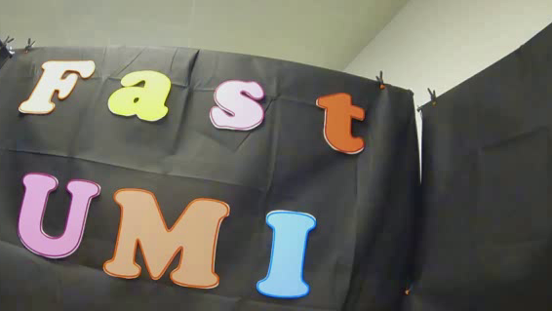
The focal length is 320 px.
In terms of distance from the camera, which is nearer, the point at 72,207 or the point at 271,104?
the point at 72,207

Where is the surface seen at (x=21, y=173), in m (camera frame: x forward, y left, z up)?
(0.865, 0.864, -0.023)

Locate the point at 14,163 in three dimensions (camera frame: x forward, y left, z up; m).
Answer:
(0.876, 0.914, 0.022)

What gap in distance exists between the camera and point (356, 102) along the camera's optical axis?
126.9cm

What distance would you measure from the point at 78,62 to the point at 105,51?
0.137m

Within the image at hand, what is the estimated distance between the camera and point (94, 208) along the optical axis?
86.7cm

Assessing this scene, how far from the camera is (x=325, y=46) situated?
2.496 m

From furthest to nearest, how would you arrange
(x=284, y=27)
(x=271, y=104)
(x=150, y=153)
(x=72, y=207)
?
(x=284, y=27)
(x=271, y=104)
(x=150, y=153)
(x=72, y=207)

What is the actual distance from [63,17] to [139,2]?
2.078 ft

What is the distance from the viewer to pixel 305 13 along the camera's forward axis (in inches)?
86.72

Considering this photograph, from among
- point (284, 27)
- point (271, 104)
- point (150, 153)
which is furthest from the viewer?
point (284, 27)

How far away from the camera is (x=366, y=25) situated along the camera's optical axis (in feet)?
7.444

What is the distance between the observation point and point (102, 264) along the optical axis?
78.8cm

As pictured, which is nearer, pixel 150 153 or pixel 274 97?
pixel 150 153

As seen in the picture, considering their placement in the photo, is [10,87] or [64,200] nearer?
[64,200]

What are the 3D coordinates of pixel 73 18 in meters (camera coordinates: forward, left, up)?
(1.958, 1.406, 1.338)

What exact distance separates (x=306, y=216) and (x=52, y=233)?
0.817 metres

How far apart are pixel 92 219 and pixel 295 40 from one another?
216.3cm

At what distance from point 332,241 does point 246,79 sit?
29.47 inches

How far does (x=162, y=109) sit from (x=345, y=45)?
188.7 cm

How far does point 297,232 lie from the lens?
0.977 metres

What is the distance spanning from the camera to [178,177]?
980 millimetres

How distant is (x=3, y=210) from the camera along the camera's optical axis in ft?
2.553
